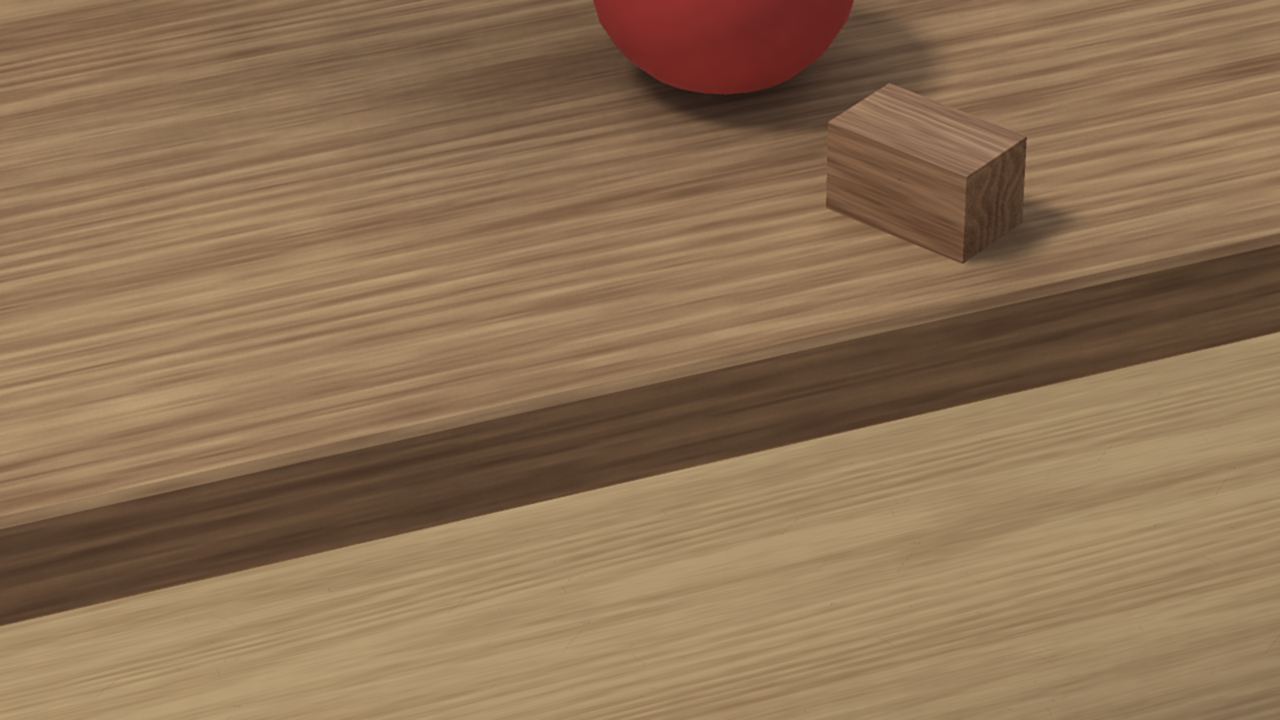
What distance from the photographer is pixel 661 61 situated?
112.0 centimetres

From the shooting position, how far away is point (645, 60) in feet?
3.690

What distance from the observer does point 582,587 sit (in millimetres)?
2254

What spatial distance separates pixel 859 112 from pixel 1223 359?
137.5 centimetres

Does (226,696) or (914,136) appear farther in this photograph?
(226,696)

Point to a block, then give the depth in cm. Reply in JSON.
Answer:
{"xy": [926, 172], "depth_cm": 106.8}

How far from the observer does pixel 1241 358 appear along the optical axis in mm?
2434

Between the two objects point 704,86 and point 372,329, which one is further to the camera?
point 704,86

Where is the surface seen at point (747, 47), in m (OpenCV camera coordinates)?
(0.027, -0.079, 1.111)

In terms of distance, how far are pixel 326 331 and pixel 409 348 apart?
2.2cm

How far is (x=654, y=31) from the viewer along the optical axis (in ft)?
3.651

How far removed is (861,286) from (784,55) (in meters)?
0.082

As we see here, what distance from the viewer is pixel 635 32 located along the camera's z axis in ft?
3.667

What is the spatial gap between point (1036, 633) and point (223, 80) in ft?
3.716

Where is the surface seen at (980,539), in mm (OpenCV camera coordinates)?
(178, 94, 2289)

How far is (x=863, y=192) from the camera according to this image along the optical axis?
1.085m

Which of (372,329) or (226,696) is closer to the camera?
(372,329)

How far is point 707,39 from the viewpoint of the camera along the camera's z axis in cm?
110.9
